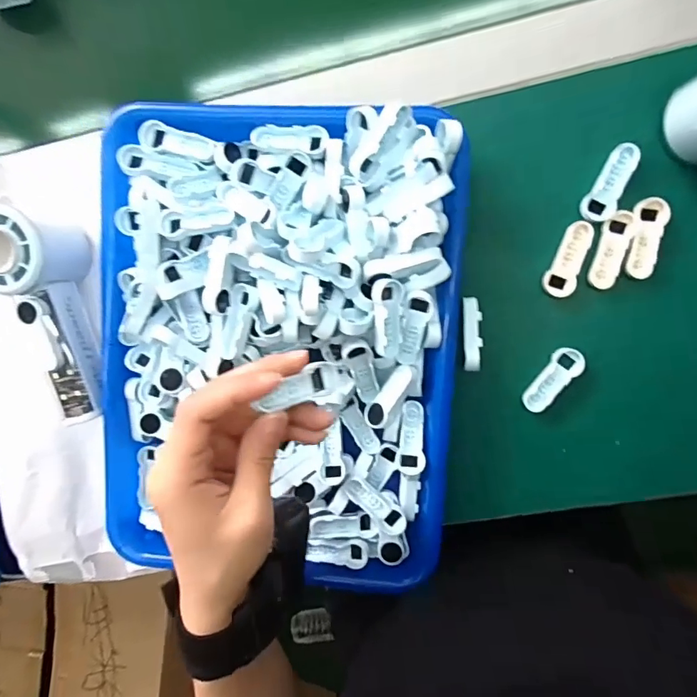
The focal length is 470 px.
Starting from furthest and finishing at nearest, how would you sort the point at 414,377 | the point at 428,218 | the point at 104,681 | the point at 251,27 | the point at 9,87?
the point at 9,87
the point at 251,27
the point at 104,681
the point at 414,377
the point at 428,218

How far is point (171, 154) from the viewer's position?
1.056 ft

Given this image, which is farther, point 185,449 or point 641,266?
point 641,266

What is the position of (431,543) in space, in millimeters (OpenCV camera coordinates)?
(58, 137, 332)

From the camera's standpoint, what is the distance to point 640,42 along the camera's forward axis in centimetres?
31.4

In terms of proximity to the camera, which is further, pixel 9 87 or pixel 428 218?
pixel 9 87

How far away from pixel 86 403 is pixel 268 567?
0.183 metres

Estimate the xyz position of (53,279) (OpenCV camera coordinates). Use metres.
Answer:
(-0.208, -0.048, 0.332)

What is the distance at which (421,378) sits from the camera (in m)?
0.323

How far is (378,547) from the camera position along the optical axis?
34.4 cm

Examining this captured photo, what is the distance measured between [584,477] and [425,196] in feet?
0.744

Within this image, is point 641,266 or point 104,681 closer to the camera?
point 641,266

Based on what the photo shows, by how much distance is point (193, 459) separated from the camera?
214 mm

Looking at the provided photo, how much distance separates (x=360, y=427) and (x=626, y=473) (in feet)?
0.630

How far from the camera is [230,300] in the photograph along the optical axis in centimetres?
31.3

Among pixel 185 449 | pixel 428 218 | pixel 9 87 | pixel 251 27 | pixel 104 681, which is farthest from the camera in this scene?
pixel 9 87

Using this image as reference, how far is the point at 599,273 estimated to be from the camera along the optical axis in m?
0.319

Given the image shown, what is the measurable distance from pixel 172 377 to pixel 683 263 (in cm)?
35.1

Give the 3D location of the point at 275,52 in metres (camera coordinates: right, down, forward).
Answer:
(-0.115, -0.468, 0.744)

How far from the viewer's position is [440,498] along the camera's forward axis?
0.325 m

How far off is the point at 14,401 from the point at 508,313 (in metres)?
0.383

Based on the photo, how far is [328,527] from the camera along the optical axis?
1.142 ft

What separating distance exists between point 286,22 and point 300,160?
1.912 ft
